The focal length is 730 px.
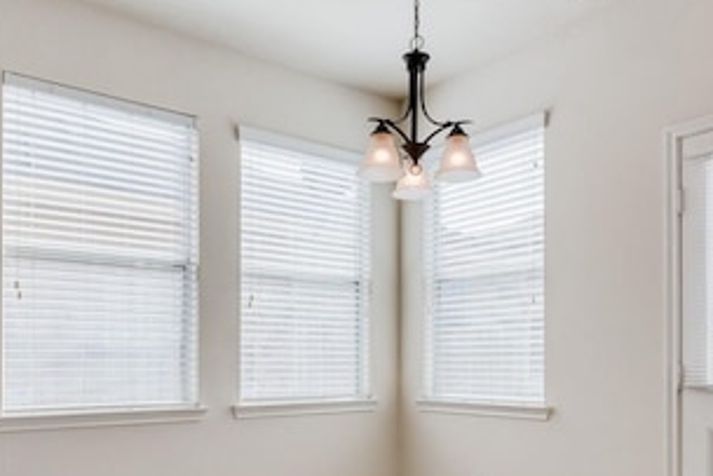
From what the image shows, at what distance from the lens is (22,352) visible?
10.6 ft

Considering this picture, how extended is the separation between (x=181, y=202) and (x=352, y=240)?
1.13 m

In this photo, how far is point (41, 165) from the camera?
11.2ft

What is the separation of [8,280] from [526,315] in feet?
8.25

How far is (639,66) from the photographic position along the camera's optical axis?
349 centimetres

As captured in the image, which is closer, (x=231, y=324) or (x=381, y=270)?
(x=231, y=324)

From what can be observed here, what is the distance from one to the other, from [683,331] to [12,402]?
9.68 feet

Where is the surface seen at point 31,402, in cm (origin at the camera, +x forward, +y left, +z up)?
(322, 145, -74)

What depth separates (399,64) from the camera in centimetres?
431

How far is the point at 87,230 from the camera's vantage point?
3.48m

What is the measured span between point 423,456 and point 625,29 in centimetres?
255

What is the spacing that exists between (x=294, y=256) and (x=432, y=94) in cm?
135

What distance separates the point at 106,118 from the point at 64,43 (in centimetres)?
37

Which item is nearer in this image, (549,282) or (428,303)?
(549,282)

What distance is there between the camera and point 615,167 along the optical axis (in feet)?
11.5

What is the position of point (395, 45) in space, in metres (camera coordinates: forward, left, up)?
(4.06, -0.21, 1.00)

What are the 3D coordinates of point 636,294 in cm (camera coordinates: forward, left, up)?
(334, -128, -27)

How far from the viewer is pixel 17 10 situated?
342cm

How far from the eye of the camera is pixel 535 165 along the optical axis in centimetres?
391

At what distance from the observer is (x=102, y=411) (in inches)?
132

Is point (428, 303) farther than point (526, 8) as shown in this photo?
Yes
